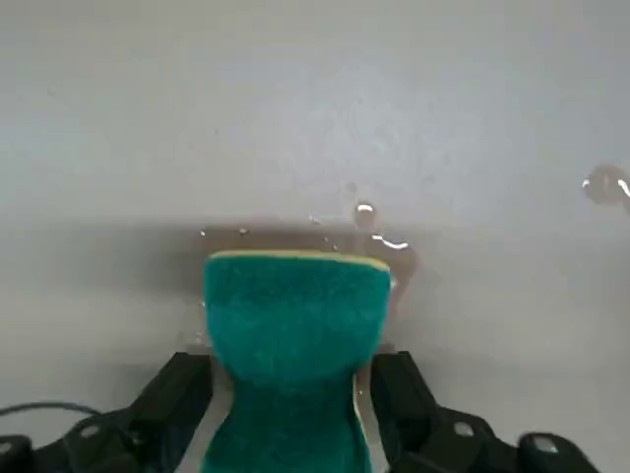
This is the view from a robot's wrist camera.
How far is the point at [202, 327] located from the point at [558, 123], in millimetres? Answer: Approximately 177 mm.
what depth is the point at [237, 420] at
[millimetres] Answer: That's 137 mm.
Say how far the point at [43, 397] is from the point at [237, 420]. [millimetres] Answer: That's roughly 101 mm.
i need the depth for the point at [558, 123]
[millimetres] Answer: Around 161 mm.
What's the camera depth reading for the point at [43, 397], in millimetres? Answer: 171 mm or so.
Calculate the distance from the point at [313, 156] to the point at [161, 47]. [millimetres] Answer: About 77 mm, straight-line.
